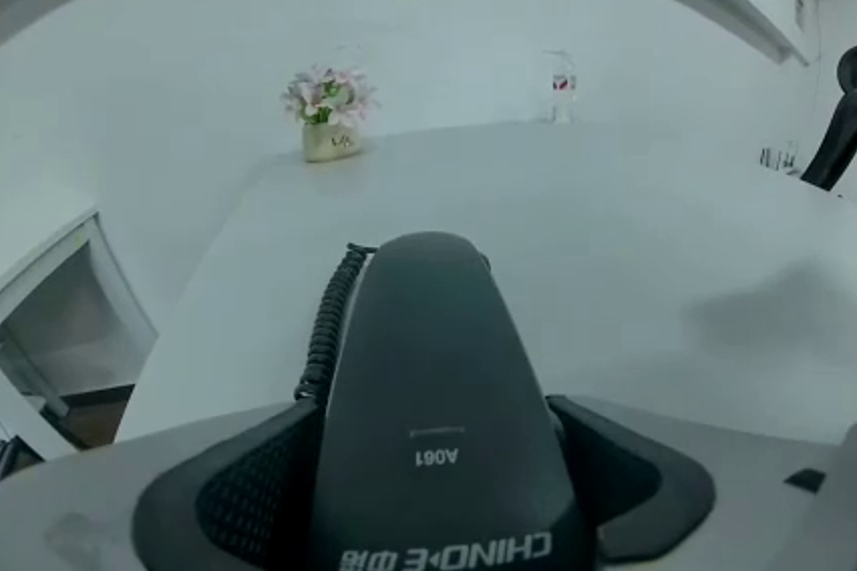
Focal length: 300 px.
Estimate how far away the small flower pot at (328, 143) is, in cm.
60.0
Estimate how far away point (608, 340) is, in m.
0.15
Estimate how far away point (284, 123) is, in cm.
69.3
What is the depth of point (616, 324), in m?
0.16
